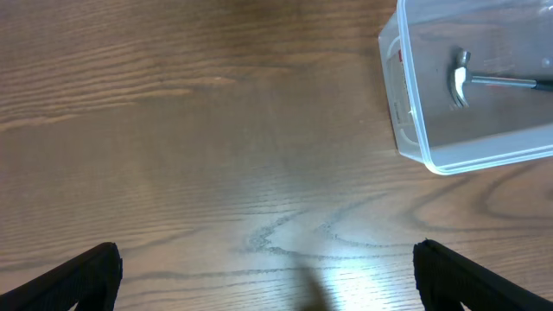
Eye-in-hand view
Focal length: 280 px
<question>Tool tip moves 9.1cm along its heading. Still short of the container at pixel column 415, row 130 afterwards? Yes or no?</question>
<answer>Yes</answer>
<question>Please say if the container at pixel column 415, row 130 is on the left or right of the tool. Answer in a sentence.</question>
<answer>The container at pixel column 415, row 130 is positioned to the gripper's right.</answer>
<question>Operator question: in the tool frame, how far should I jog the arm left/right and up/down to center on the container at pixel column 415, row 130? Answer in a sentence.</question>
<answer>The sideways and vertical offset from the gripper's axis to the container at pixel column 415, row 130 is 13.9cm to the right and 2.9cm down.</answer>
